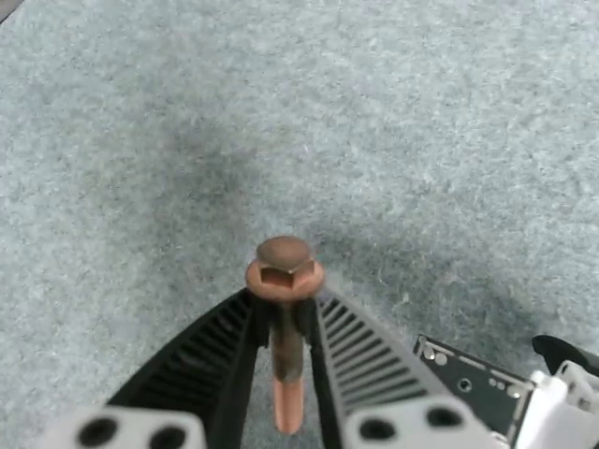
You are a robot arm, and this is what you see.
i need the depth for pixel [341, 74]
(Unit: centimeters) Looks like 33.0 centimeters.
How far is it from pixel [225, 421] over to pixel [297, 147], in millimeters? It's about 248 millimeters.
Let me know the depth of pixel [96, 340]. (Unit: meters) Roughly 0.276 meters from the viewpoint.
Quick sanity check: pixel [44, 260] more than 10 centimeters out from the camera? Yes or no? Yes.
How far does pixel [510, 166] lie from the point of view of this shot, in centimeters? Looks like 29.0 centimeters.
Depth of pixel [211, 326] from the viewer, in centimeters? 10.7 centimeters from the camera.
